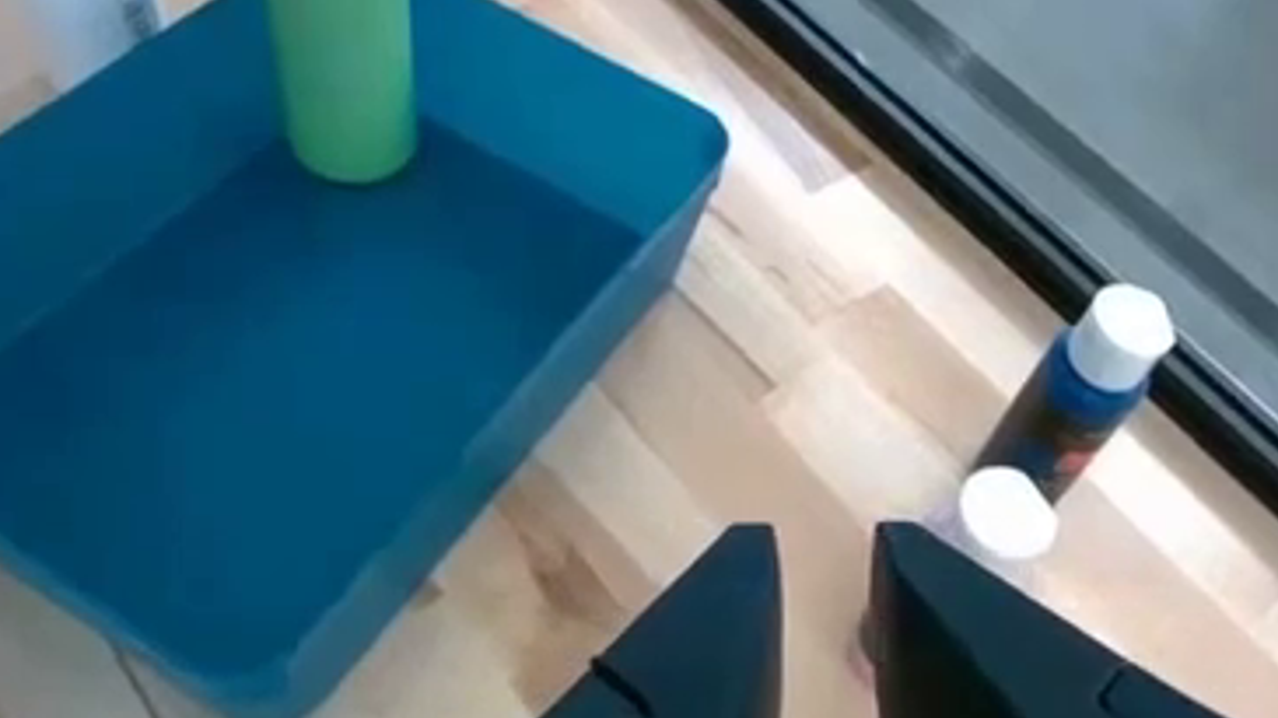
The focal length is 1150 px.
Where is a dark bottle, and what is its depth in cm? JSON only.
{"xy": [1083, 390], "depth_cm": 36.2}
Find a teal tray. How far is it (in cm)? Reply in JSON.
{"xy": [204, 373], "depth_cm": 39.1}
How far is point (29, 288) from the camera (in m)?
0.381
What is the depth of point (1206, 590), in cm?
41.5
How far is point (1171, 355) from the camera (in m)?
0.463
